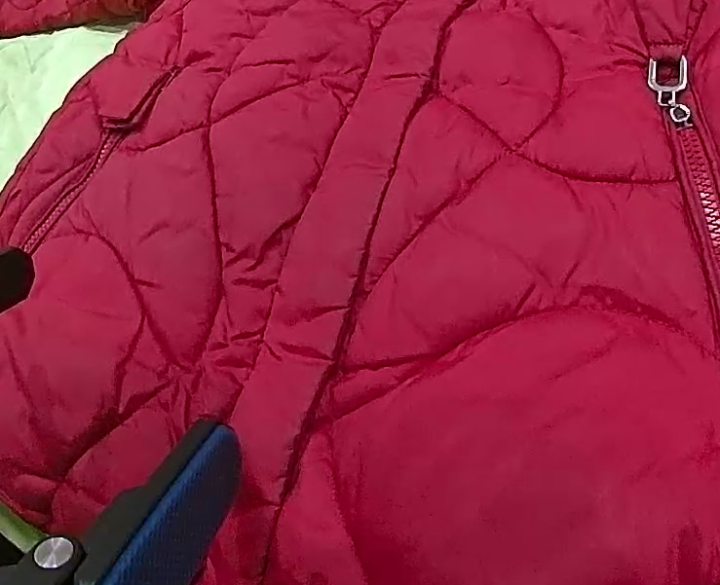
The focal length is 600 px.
Q1. In this picture, how far from the camera is the point at (230,402)? Answer in cm. Return JSON.
A1. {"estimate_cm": 24.4}

Q2. How far would I have to move to get from the point at (238,130) to the point at (70,67) in a straight line? Answer in cm. Return JSON.
A2. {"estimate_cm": 28.4}

Q3. What is the distance between the camera and the point at (681,296)? Answer in cm. Return JSON.
A3. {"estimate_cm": 18.0}

Q4. Hey, which is nearer the camera, the point at (321,323) or the point at (70,67)? Return JSON.
A4. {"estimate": "point at (321,323)"}

